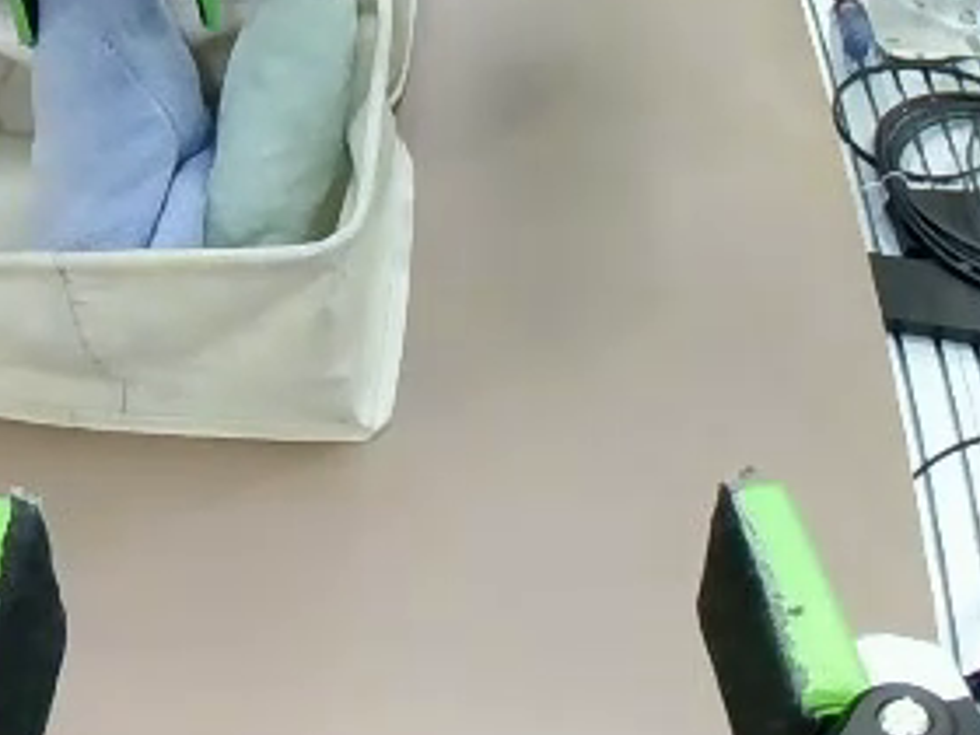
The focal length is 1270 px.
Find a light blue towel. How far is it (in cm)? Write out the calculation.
Location: (124, 127)
Endpoints: (33, 89), (201, 89)
Size in the image = 201 - 33 = 168 px
Actual size ≈ 8.4 cm
Depth = focal length · actual size / size in the image = 1270 · 8.4 / 168 = 63.5 cm
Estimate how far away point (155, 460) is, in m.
0.62
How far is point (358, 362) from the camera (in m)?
0.61
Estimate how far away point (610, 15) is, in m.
0.85
